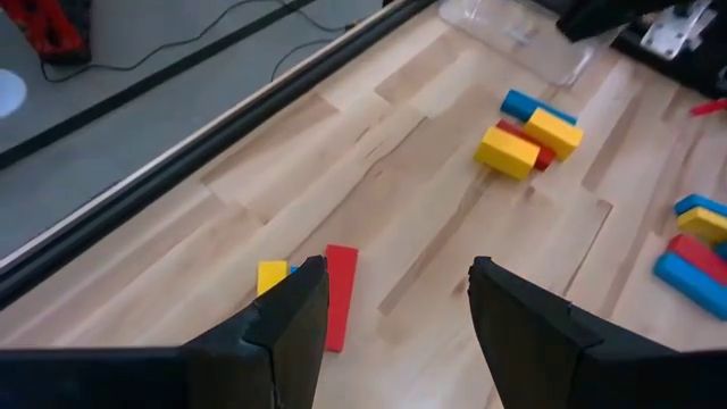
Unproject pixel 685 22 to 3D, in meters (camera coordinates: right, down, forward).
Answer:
(0.491, -0.286, 0.562)

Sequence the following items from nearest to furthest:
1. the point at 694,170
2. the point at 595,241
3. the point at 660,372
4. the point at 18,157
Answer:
the point at 660,372 < the point at 595,241 < the point at 694,170 < the point at 18,157

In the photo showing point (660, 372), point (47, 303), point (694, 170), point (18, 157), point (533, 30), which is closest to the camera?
point (660, 372)

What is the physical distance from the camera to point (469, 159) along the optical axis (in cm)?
42.4

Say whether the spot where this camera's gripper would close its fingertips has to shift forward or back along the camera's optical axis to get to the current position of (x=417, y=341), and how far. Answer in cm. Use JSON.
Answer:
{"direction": "forward", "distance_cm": 21.0}

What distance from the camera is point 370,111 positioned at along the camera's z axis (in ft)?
1.453

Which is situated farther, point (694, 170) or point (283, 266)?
point (694, 170)

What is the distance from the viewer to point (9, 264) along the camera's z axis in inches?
11.90

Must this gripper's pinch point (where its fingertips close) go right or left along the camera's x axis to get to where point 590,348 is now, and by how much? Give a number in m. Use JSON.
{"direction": "right", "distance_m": 0.025}

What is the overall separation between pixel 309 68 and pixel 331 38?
1510mm

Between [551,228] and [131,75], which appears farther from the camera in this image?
[131,75]

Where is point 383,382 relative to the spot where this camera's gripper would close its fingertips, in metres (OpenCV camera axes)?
(0.004, 0.124, 0.192)

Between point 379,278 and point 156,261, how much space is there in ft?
0.667

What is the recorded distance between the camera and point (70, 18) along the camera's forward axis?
56.60 inches

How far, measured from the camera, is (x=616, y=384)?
51 millimetres

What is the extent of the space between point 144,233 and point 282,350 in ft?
1.110

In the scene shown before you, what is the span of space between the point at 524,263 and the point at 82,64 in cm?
192.0

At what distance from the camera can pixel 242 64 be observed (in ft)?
5.416

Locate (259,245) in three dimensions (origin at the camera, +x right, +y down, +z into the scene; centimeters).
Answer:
(-10.1, 3.6, 34.7)

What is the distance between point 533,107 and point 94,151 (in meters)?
1.516

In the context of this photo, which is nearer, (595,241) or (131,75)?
(595,241)

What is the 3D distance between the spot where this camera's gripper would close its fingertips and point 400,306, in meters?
0.235

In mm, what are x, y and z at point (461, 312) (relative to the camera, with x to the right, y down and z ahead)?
(87, 96, 336)

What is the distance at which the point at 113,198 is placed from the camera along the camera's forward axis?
13.43 inches

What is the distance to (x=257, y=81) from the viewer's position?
63.30 inches

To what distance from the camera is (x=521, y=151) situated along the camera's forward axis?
39.8 centimetres

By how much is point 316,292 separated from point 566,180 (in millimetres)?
422
